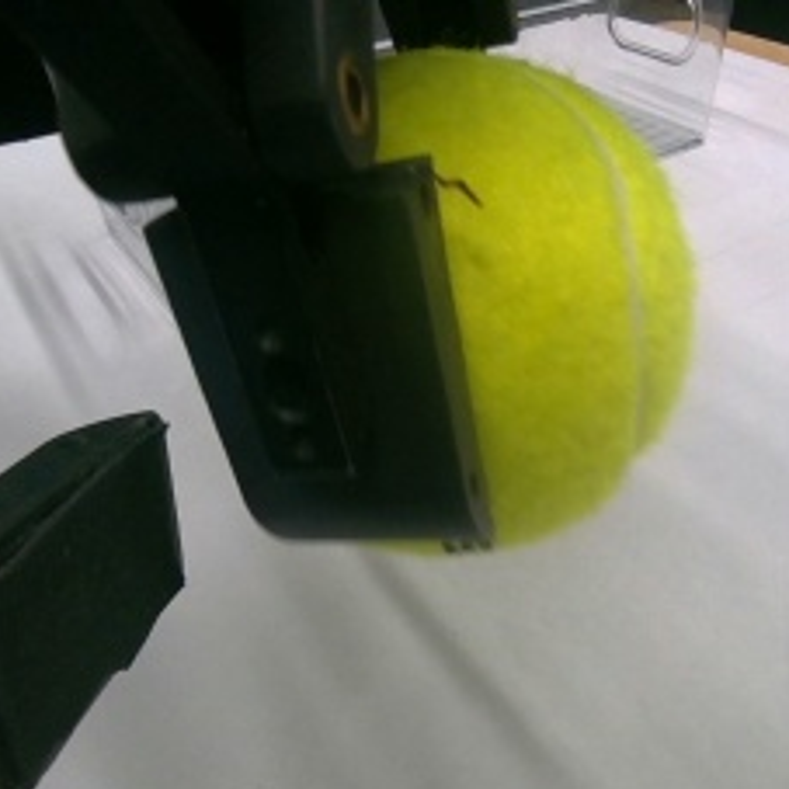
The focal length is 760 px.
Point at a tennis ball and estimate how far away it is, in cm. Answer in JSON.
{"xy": [561, 227], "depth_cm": 8.0}
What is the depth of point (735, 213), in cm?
29.2
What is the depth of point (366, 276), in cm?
6.8
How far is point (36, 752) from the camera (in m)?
0.06
